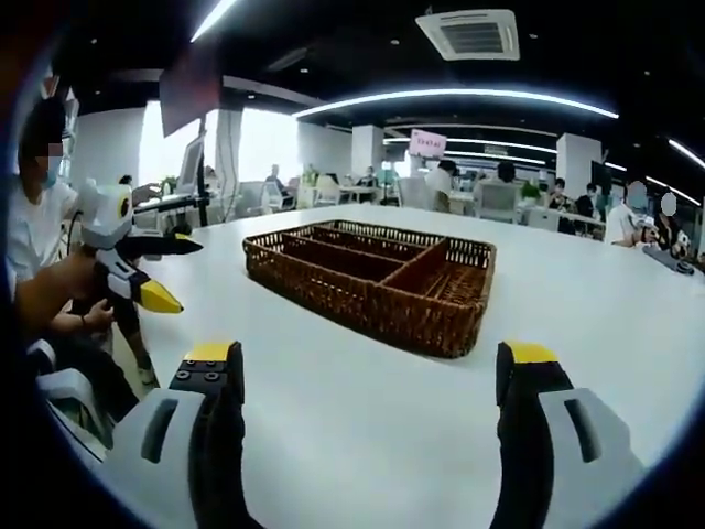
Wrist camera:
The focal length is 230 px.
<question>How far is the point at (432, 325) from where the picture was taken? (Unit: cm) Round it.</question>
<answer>18 cm</answer>
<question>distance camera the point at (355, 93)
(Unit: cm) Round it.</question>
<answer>396 cm</answer>
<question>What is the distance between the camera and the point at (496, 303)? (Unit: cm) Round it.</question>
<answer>27 cm</answer>
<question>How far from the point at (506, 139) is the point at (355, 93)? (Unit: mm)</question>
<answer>3433 mm</answer>
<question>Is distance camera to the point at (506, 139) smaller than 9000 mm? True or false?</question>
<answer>true</answer>
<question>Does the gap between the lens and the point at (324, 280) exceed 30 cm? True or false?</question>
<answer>false</answer>
